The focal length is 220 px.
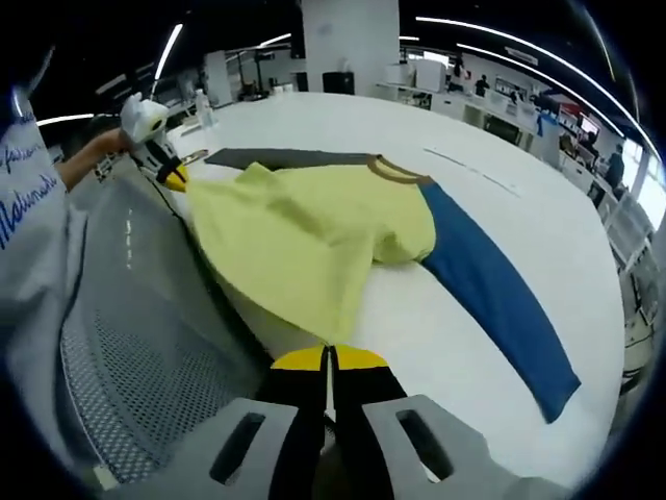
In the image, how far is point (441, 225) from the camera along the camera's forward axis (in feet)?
0.981

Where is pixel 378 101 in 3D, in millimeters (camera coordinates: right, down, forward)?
(262, -802, 976)

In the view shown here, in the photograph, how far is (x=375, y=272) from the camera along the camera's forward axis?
0.825 ft

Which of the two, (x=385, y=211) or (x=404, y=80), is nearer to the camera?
(x=385, y=211)

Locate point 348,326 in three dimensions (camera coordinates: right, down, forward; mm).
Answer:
(17, 73, 202)

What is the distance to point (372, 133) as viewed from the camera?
579 mm

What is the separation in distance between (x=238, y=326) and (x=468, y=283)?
0.893ft

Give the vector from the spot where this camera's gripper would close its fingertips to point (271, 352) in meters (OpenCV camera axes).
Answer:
(-0.068, 0.043, 0.062)

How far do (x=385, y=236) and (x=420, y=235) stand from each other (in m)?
0.060

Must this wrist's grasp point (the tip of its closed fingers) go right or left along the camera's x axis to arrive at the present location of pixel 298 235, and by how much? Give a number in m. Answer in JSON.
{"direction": "left", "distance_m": 0.053}

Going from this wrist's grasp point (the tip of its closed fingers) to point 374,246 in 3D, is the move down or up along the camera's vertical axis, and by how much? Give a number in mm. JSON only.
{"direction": "up", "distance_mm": 59}

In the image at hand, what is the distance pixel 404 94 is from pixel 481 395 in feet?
10.652

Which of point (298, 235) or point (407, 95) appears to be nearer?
point (298, 235)

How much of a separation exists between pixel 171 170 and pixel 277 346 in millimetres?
326

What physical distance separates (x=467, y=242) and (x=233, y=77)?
21.929 feet

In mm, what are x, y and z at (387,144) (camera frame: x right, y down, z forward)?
(152, -279, 521)

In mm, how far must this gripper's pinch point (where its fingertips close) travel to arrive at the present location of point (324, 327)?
77

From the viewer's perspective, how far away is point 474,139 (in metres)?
0.616

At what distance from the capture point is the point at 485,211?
0.324 meters

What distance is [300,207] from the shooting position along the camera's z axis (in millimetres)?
307

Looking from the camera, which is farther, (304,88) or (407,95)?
(304,88)

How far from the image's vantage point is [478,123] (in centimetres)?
197.9

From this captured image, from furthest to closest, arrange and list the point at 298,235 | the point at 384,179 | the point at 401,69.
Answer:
1. the point at 401,69
2. the point at 384,179
3. the point at 298,235

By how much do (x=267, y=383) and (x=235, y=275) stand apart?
18.0cm

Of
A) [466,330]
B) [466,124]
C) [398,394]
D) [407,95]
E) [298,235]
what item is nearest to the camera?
[398,394]

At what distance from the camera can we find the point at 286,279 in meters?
0.239

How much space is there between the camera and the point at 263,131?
65.8 centimetres
